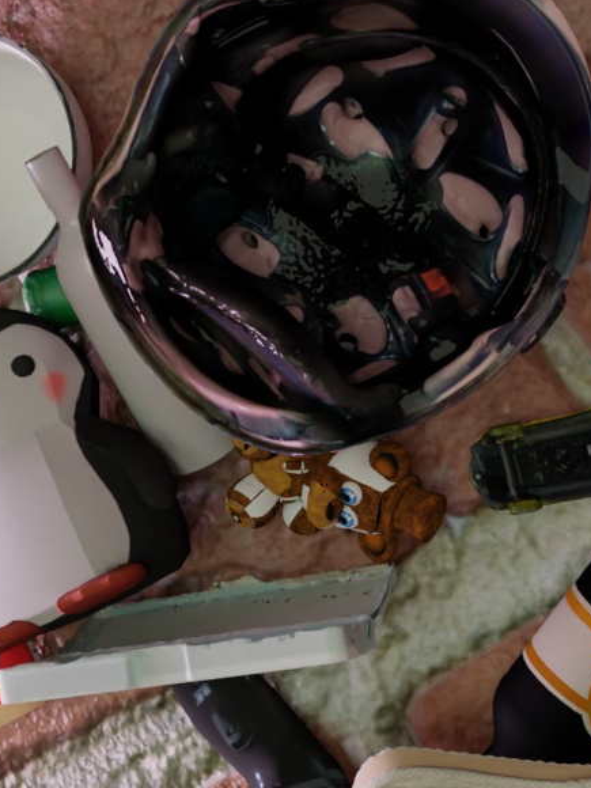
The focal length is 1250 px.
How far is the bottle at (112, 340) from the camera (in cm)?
70.2
